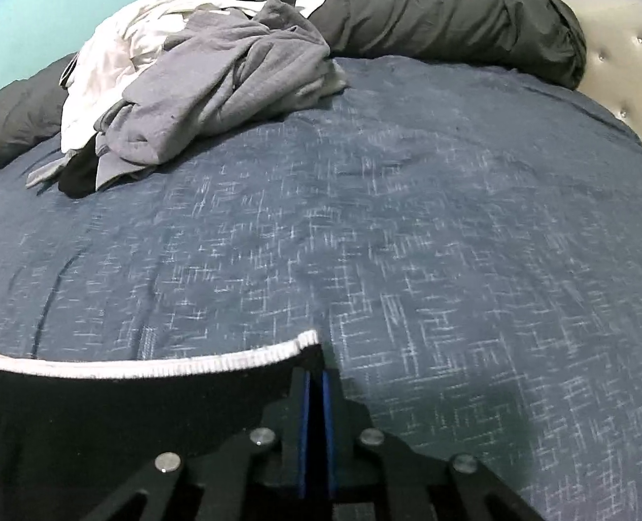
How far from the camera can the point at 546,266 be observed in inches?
6.67

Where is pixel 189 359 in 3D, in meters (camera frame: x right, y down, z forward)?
(-0.062, 0.045, 0.128)

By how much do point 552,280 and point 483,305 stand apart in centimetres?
6.5

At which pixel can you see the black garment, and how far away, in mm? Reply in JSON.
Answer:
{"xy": [70, 431], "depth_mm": 91}

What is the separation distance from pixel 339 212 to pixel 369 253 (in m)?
0.042

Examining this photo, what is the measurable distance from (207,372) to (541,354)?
6.90 inches

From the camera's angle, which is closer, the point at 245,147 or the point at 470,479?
the point at 470,479

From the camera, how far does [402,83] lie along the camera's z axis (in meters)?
0.395

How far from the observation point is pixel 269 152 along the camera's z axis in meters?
0.272

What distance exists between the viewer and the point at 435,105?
0.339 metres

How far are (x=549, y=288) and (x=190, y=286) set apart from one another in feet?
0.763

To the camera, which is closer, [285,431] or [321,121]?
[285,431]

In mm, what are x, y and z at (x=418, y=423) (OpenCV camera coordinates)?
(45, 72, 118)

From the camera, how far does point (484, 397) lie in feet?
0.400

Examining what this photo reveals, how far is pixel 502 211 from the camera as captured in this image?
205 mm

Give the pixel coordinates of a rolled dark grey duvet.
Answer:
(439, 17)

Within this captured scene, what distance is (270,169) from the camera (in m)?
0.254

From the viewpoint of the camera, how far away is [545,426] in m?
0.106

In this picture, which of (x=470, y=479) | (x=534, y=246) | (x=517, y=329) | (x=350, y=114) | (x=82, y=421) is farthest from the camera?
(x=350, y=114)
